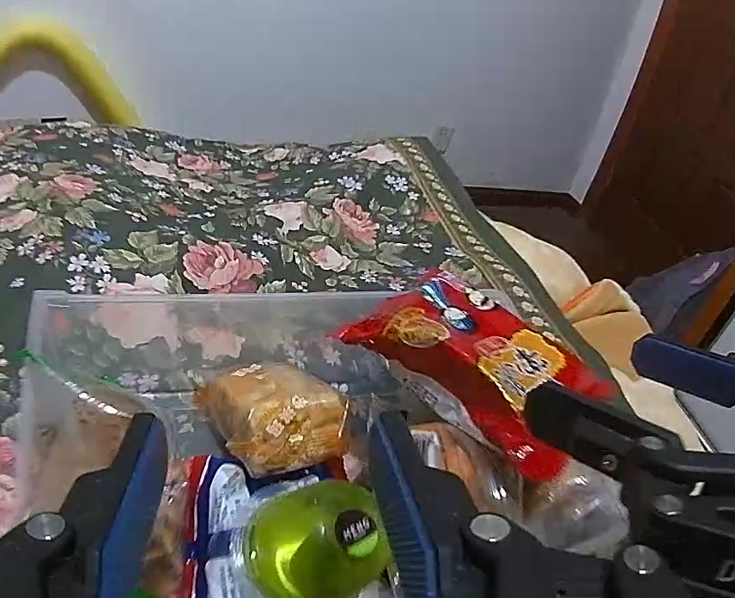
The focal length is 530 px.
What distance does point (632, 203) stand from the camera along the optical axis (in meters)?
1.985

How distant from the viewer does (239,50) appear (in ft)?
4.040

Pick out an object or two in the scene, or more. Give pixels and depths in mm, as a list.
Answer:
- green jelly cup (313, 545): 158 mm

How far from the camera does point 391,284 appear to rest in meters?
0.419

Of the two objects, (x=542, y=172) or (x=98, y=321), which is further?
(x=542, y=172)

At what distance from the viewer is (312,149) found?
25.41 inches

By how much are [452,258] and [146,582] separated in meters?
0.391

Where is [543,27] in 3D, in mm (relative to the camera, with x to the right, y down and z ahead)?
(657, -931, 1609)

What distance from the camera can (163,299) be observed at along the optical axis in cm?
22.4

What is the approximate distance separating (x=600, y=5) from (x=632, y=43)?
10.82 inches

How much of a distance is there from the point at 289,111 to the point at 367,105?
25.3cm

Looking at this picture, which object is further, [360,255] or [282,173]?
[282,173]

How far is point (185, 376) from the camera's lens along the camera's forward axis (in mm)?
271

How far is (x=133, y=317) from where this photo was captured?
22.4 centimetres

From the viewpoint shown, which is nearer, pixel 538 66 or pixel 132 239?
pixel 132 239

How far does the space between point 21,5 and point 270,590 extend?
4.210ft

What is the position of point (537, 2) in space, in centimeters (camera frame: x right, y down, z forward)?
(62.0, -98.2, 152.5)

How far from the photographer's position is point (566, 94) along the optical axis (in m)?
1.875
